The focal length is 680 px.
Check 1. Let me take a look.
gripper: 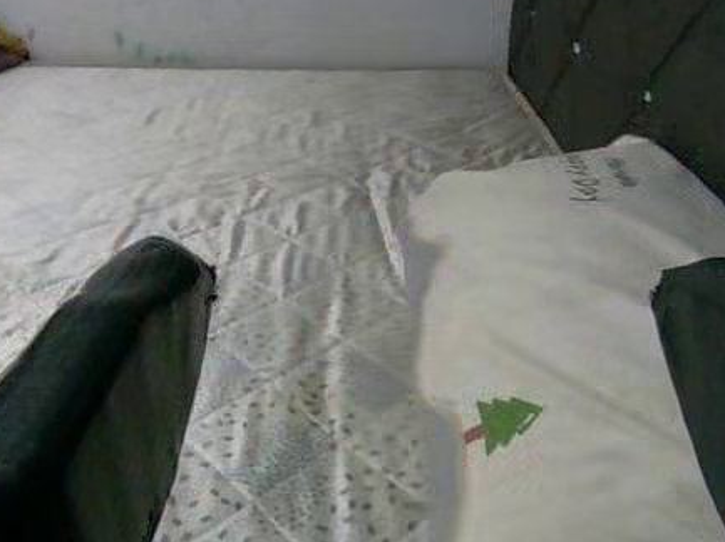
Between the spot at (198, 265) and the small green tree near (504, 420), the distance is 38.2 centimeters.
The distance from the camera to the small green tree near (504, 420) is 44.5 centimeters.
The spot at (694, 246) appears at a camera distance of 50.9 centimeters.
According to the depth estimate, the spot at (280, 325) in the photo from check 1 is 72.0 centimeters from the camera.
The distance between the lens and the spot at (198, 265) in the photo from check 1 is 9.4 centimeters.
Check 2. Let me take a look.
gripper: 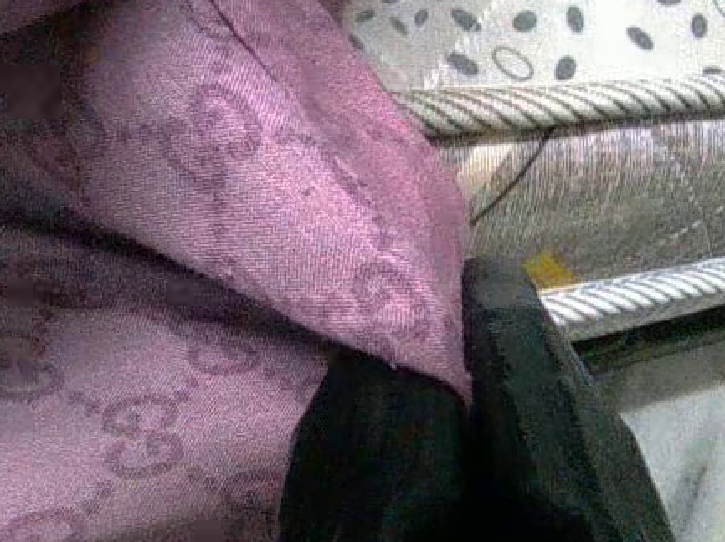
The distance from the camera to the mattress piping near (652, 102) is 16.8 centimeters.
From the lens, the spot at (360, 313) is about 6.5 centimeters away.
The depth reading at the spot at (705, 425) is 62.7 centimeters.
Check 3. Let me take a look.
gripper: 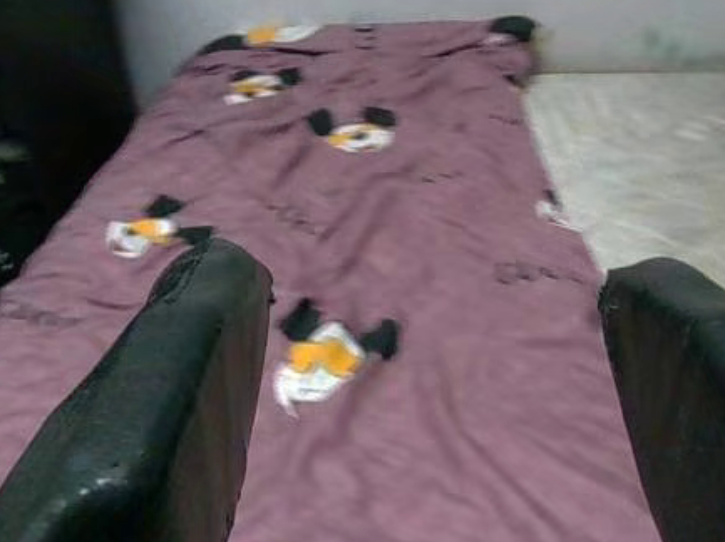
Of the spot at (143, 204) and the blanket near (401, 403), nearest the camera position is the blanket near (401, 403).
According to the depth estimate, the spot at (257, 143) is 93.5 centimeters from the camera.
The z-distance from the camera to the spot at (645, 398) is 8.9 centimeters.
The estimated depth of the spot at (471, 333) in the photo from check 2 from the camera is 6.7 centimeters.
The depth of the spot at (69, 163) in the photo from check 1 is 104.9 centimeters.
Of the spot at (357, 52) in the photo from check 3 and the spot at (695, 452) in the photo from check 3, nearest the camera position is the spot at (695, 452) in the photo from check 3.
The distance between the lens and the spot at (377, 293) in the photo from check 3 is 66.8 centimeters.
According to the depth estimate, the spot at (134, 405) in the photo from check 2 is 8.4 centimeters from the camera.
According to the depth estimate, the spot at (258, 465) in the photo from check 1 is 56.3 centimeters from the camera.
